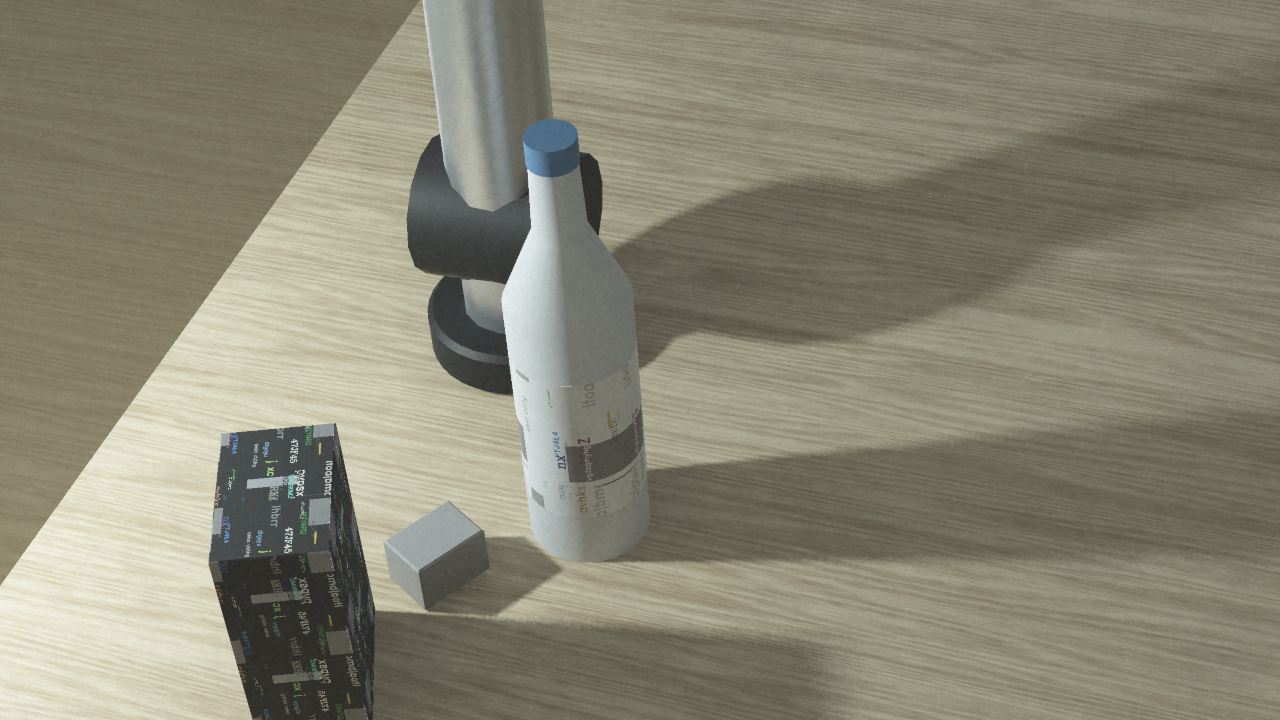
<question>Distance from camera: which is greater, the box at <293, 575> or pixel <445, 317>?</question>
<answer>Pixel <445, 317>.</answer>
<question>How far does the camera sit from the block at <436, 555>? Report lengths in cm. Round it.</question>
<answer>131 centimeters.</answer>
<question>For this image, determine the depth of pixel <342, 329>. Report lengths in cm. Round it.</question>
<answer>153 centimeters.</answer>
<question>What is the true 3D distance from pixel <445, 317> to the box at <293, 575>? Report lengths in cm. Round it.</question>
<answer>35 centimeters.</answer>
